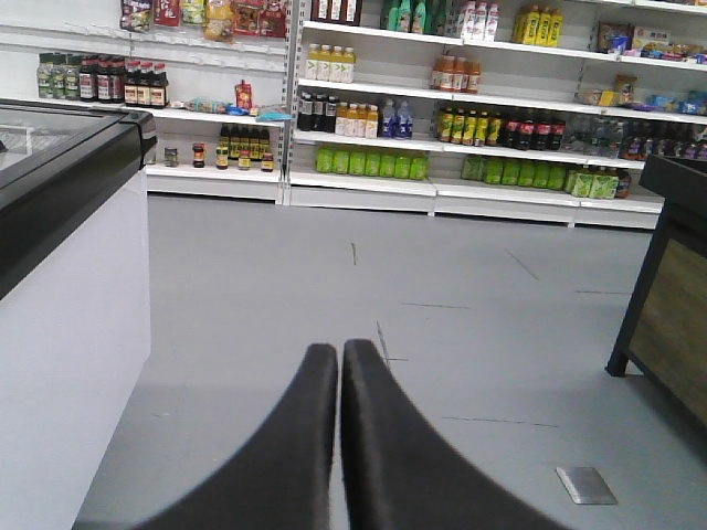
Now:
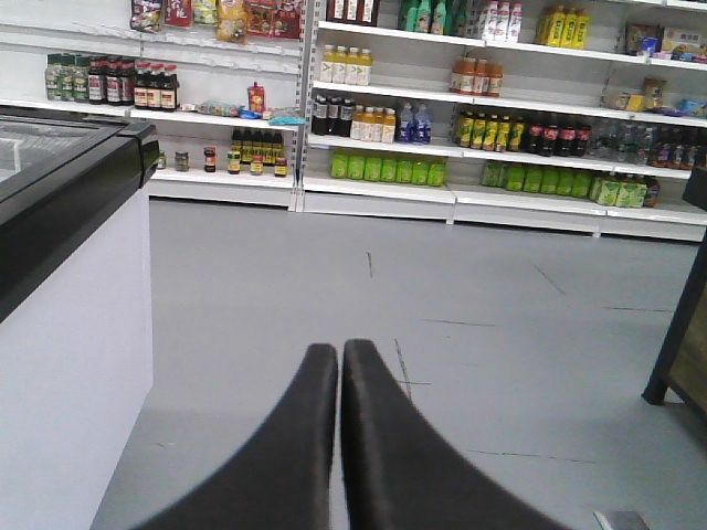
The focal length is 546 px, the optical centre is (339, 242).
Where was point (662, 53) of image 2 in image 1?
[632, 51]
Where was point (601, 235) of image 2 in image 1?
[575, 225]
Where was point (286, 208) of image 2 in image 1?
[273, 201]
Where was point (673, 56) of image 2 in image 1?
[642, 54]
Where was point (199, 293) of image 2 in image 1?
[190, 280]
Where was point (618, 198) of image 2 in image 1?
[591, 189]
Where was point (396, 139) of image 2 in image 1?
[379, 135]
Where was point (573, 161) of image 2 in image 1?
[549, 155]
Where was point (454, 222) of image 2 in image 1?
[435, 214]
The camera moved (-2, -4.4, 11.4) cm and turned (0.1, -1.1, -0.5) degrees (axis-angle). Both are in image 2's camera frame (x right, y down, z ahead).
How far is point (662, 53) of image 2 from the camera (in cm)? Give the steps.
Same point in image 1: (632, 51)
Lens distortion: small
Corrected for the turn = (632, 51) rotated by (-0.1, 1.1, 0.5) degrees = (647, 53)
Shift in x = 647 - 662 = -15 px
Pixels from centre = 647 - 339 = 308 px
Depth = (focal length * move right - pixels from centre * move ahead) / shift = (546 * (-2) - 308 * 11.4) / (-15) = (-1092 - 3511.2) / (-15) = -4603.2 / (-15) = 306.9 cm
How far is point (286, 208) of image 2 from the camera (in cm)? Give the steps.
Same point in image 1: (273, 201)
Lens distortion: small
Corrected for the turn = (273, 201) rotated by (-0.1, 1.1, 0.5) degrees = (284, 202)
Shift in y = 202 - 208 = -6 px, too small to triangulate
Estimated depth ~ 309.4 cm
